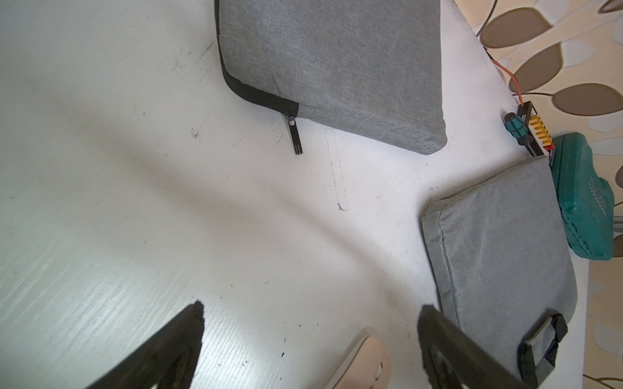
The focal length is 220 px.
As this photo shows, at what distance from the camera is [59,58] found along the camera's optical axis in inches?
5.98

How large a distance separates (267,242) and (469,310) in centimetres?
27.8

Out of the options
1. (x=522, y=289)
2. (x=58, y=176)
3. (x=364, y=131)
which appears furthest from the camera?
(x=522, y=289)

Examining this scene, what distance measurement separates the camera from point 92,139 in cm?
15.6

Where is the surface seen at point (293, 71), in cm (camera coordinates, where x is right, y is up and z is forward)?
(-1.5, 10.1, 19.2)

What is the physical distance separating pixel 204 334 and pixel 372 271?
7.08 inches

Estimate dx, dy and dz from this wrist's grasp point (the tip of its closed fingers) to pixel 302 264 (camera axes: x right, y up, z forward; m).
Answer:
(-0.009, -0.016, 0.123)

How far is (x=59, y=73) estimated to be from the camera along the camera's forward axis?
0.151m

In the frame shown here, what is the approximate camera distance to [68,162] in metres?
0.149

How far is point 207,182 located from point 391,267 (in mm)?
228

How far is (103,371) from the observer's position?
0.148 m

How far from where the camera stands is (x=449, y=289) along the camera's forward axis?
0.282 m

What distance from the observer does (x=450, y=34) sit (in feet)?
1.260

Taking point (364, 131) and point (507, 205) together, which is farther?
point (507, 205)

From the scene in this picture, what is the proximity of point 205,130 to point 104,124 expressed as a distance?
0.220 ft

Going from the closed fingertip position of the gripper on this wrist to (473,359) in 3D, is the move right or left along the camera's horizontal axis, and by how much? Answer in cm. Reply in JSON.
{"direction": "right", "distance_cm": 4.8}

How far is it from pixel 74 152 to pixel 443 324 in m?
0.236

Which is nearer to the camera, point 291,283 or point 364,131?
point 291,283

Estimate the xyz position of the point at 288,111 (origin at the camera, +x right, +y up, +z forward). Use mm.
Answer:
(-21, 73, 206)

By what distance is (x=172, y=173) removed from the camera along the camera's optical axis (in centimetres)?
17.6

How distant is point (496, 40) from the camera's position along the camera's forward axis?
0.441 meters

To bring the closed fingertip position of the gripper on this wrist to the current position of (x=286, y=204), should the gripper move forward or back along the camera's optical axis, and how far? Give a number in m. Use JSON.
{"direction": "forward", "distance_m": 0.121}

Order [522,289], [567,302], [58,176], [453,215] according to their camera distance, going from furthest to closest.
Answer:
[567,302] → [522,289] → [453,215] → [58,176]

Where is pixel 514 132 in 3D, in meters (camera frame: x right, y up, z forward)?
(0.418, 0.117, 0.445)

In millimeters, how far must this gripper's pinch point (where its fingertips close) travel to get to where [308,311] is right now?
135

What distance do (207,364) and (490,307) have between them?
363mm

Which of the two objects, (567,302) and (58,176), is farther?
(567,302)
